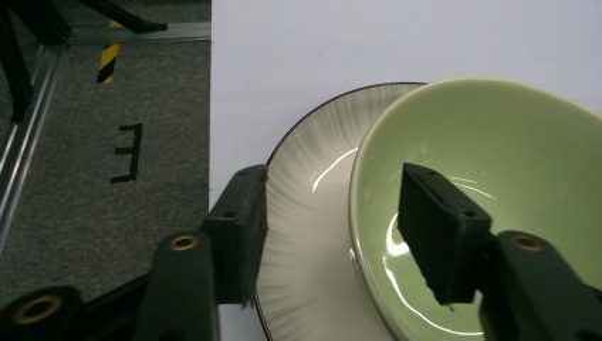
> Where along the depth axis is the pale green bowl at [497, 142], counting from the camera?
14.2 cm
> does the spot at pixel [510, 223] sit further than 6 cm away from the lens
yes
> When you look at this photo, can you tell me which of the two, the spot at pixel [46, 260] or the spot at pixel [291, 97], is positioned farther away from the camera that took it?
the spot at pixel [46, 260]
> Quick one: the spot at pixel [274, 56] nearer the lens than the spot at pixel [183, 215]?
yes
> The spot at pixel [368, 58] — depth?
23.4 cm
